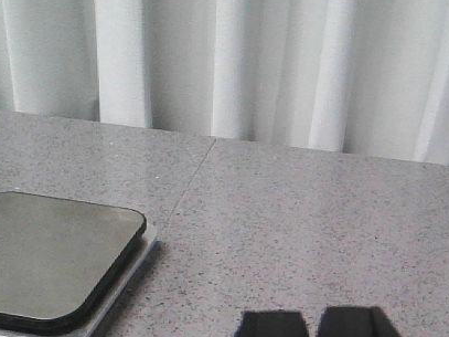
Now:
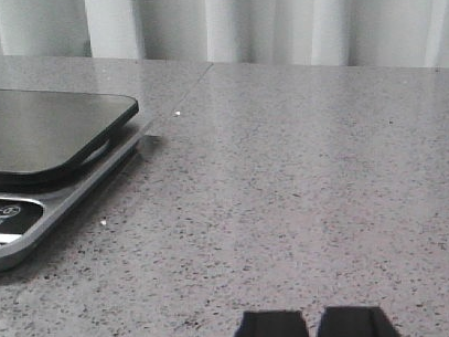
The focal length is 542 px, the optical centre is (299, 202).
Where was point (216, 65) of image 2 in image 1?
[219, 143]
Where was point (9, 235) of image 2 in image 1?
out of view
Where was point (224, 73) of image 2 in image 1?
[225, 154]
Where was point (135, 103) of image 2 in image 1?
[143, 221]
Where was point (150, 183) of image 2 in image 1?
[151, 308]
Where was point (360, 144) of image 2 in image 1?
[345, 266]
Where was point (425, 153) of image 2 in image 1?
[403, 283]
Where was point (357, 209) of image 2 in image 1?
out of view
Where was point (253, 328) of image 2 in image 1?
on the gripper
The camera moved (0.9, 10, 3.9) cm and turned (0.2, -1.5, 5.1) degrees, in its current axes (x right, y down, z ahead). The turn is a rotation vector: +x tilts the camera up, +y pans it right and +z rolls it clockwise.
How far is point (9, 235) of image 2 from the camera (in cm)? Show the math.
In image 1: out of view, so can't triangulate
Depth by eye ≈ 26.4 cm
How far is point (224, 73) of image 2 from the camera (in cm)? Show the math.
In image 1: (225, 154)
Lens distortion: small
Corrected for the turn = (225, 154) rotated by (-0.2, 1.5, -5.1) degrees = (236, 162)
Shift in y = 162 − 73 = 89 px
Pixels from centre = 162 − 202 = -40 px
Depth = (focal length × move down − pixels from centre × move ahead) ÷ shift = (542 × 10 − (-40) × 3.9) ÷ 89 = (5420 − (-156)) ÷ 89 = 5576 ÷ 89 = 62.7 cm
